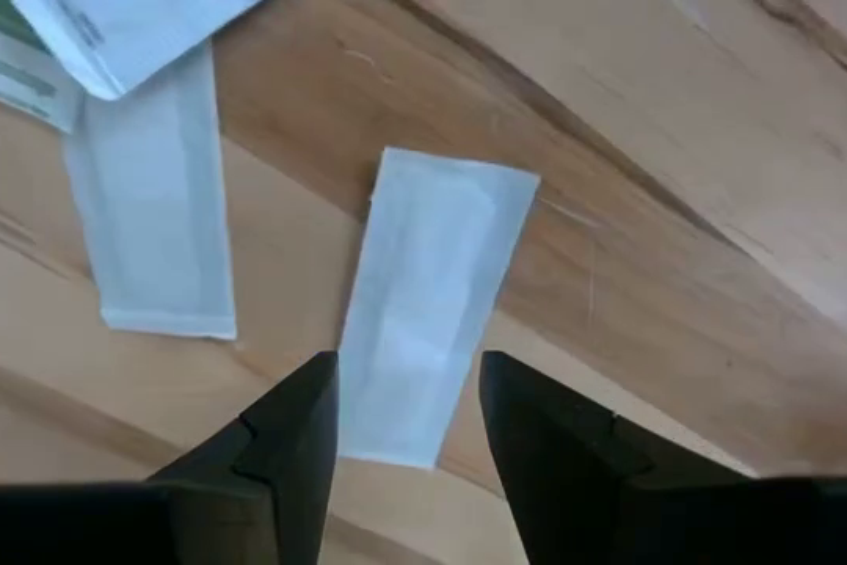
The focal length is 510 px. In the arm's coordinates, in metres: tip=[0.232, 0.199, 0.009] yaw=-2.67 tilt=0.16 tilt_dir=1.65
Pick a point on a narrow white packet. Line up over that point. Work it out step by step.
Narrow white packet: at (425, 306)
Going straight down, the gripper lands at: (415, 293)
Gap right in the image ≈ 0.003 m
Gap up in the image ≈ -0.004 m
Image right, in the arm's axes = (cos(yaw), sin(yaw)) = (cos(-2.67), sin(-2.67)) = (-0.891, -0.454)
Image up, in the arm's axes = (-sin(yaw), cos(yaw)) = (0.454, -0.891)
Move = gap right × image right + gap up × image up = 0.003 × (-0.891, -0.454) + (-0.004) × (0.454, -0.891) = (-0.004, 0.002) m
Goal = tip + move = (0.232, 0.199) + (-0.004, 0.002) = (0.228, 0.201) m
Length of the move = √((-0.004)² + 0.002²) = 0.004 m
Lined up to begin with (within 0.02 m)? 0.004 < 0.02, so yes
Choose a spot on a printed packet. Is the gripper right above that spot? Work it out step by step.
Printed packet: at (115, 38)
Going straight down, the gripper lands at: (415, 293)
Gap right in the image ≈ -0.063 m
Gap up in the image ≈ 0.064 m
Image right, in the arm's axes = (cos(yaw), sin(yaw)) = (cos(-2.67), sin(-2.67)) = (-0.891, -0.454)
Image up, in the arm's axes = (-sin(yaw), cos(yaw)) = (0.454, -0.891)
Move = gap right × image right + gap up × image up = -0.063 × (-0.891, -0.454) + 0.064 × (0.454, -0.891) = (0.085, -0.028) m
Goal = tip + move = (0.232, 0.199) + (0.085, -0.028) = (0.317, 0.171) m
Length of the move = √(0.085² + (-0.028)²) = 0.089 m
Lined up (within 0.02 m)? 0.089 ≥ 0.02, so no
